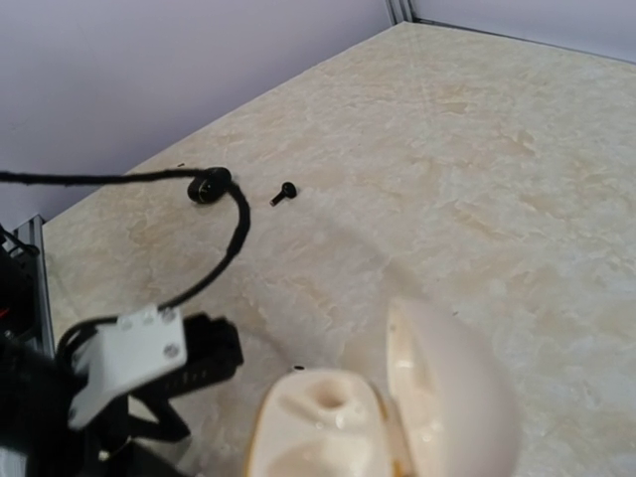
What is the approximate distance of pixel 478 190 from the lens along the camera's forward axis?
444 millimetres

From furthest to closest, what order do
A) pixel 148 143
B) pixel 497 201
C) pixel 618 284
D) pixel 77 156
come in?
pixel 148 143, pixel 77 156, pixel 497 201, pixel 618 284

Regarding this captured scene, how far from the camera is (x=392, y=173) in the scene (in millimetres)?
509

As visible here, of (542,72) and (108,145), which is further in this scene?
(108,145)

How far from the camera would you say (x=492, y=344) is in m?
0.32

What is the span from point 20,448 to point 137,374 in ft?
0.25

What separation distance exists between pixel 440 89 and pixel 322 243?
0.29 meters

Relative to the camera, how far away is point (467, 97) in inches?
22.82

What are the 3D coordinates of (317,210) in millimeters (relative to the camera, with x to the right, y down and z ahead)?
(4, -28, 503)

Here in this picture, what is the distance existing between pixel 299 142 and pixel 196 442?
0.40 meters

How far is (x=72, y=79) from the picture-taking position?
27.21 inches

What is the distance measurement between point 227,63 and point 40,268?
17.17 inches

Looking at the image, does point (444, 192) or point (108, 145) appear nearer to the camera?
point (444, 192)

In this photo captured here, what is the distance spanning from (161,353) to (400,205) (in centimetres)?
28.8

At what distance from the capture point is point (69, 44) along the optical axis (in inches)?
26.26

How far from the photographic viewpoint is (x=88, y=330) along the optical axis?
0.27 meters

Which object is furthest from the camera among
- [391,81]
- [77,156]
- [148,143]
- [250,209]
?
[148,143]

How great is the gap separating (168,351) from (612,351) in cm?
26.2

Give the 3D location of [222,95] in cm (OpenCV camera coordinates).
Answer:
(-15.2, -23.8, 82.1)

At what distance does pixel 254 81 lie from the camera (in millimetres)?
841

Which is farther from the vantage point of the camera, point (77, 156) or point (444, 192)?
point (77, 156)

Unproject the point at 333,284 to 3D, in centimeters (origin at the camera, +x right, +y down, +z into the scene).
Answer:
(1.7, 3.8, 41.5)

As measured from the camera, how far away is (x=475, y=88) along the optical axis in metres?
0.59
